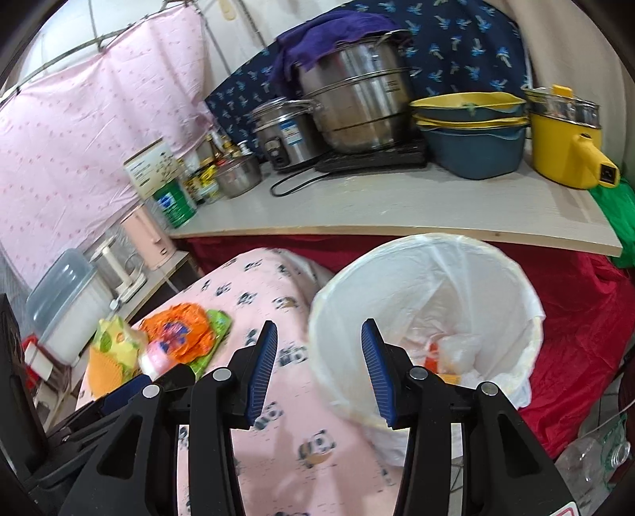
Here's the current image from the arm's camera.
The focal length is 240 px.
the spot at pixel 153,325 depth beyond the spot at pixel 290,453: 210 mm
nearer of the spot at pixel 388,61 and the spot at pixel 325,183: the spot at pixel 388,61
the spot at pixel 179,152 to the spot at pixel 349,373 depth separation: 728 mm
